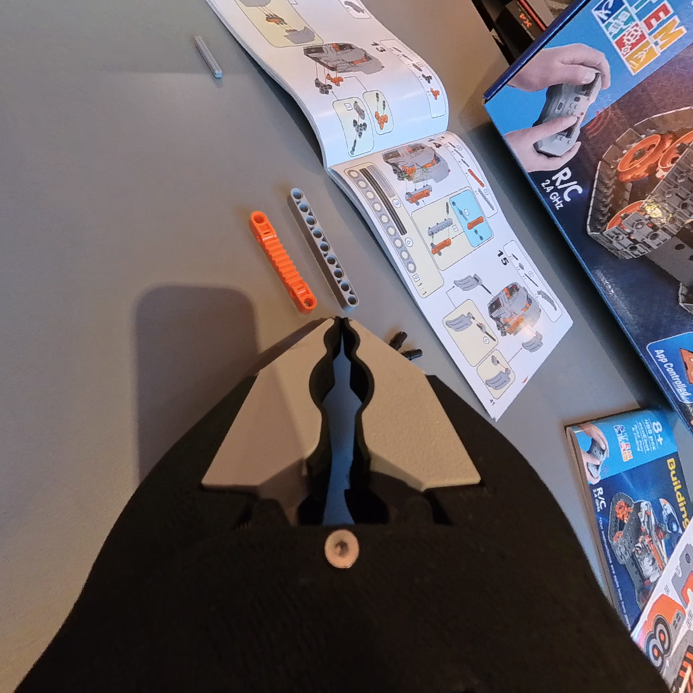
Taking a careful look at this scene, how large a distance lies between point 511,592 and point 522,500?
20mm

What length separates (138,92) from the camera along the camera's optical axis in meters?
0.143

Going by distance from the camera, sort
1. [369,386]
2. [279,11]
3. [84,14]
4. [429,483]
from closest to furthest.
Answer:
[429,483], [369,386], [84,14], [279,11]

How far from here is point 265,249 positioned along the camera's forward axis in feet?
0.477

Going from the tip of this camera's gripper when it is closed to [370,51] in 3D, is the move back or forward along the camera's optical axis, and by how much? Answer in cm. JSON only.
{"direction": "forward", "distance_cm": 4.9}

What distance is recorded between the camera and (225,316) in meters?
0.134

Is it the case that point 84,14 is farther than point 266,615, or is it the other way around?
point 84,14

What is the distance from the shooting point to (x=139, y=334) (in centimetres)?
12.0

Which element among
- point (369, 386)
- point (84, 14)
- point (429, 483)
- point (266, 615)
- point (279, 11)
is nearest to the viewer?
point (266, 615)

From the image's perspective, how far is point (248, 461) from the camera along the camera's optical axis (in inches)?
2.73

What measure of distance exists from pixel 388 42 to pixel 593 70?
13.9 cm

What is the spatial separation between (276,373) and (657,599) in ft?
0.961

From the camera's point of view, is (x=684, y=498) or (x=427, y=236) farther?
(x=684, y=498)

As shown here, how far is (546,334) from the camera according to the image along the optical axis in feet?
0.709

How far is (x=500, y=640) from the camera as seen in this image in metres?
0.041

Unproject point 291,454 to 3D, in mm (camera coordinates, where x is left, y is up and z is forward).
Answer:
(13, -26, 71)

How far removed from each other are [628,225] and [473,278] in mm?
114

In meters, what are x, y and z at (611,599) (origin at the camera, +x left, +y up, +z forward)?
(-0.163, -0.155, 0.179)

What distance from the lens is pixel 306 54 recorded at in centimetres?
18.1

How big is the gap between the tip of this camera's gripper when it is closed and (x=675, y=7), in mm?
255

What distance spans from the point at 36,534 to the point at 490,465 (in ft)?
0.463

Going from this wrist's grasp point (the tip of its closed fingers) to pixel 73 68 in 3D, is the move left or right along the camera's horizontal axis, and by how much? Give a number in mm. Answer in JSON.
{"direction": "left", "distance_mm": 124}

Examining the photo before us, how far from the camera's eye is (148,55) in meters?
0.150

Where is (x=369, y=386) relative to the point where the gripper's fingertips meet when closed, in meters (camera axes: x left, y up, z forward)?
(-0.009, -0.026, -0.060)

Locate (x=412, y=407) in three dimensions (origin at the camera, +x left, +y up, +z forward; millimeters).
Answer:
(-19, -18, 84)

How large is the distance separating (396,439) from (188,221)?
0.448ft

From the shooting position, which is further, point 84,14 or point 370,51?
point 370,51
